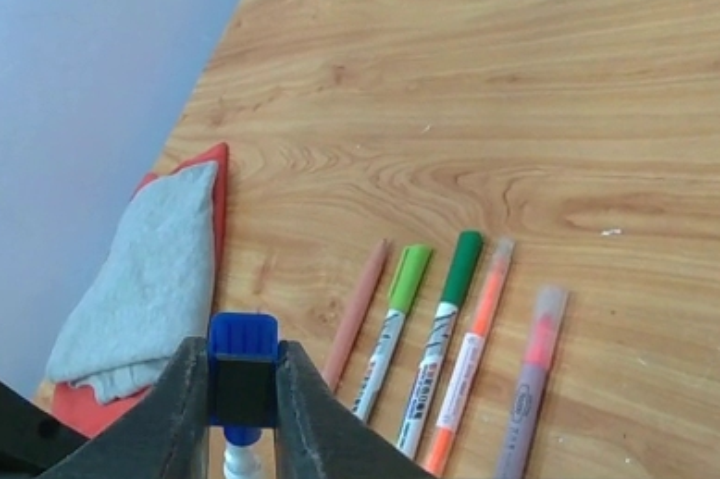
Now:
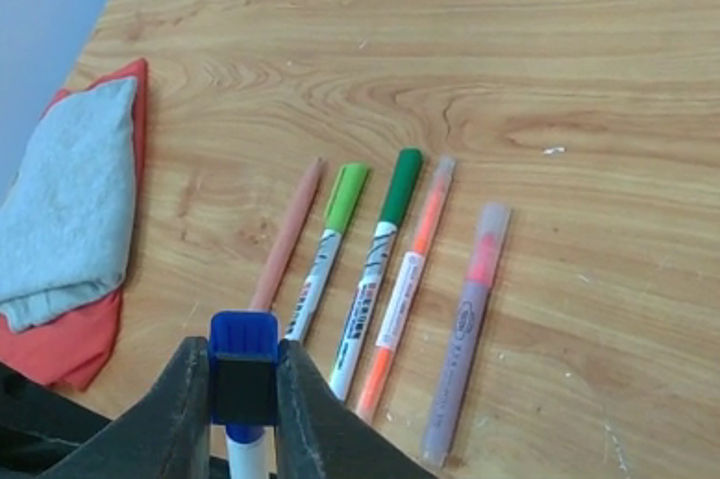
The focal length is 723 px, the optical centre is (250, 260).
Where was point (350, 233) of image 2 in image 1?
[414, 313]
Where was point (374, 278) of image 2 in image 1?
[435, 358]
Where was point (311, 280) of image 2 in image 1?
[376, 359]
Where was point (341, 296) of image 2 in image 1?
[404, 375]
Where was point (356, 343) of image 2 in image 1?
[417, 423]
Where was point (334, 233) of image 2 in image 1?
[397, 313]
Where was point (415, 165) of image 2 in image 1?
[475, 246]
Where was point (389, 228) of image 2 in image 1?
[450, 308]
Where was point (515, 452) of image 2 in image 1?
out of view
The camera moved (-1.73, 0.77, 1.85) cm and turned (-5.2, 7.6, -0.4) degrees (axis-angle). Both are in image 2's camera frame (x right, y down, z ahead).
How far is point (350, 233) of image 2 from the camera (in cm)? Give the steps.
Same point in image 1: (414, 313)
Lens distortion: small
Without the rotation = (414, 313) rotated by (5.2, -7.6, 0.4) degrees = (315, 248)
Disparity in x = 315 - 350 = -35 px
Pixels from centre = 315 - 250 = 65 px
Depth = (focal length · move right - pixels from centre · move ahead) / disparity = (723 · (-1.73) - 65 · 1.85) / (-35) = (-1250.79 - 120.25) / (-35) = -1371.04 / (-35) = 39.2 cm
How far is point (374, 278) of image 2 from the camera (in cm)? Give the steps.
Same point in image 1: (435, 358)
Lens distortion: small
Without the rotation = (435, 358) rotated by (5.2, -7.6, 0.4) degrees = (334, 291)
Disparity in x = 334 - 374 = -40 px
Pixels from centre = 334 - 250 = 84 px
Depth = (focal length · move right - pixels from centre · move ahead) / disparity = (723 · (-1.73) - 84 · 1.85) / (-40) = (-1250.79 - 155.4) / (-40) = -1406.19 / (-40) = 35.2 cm
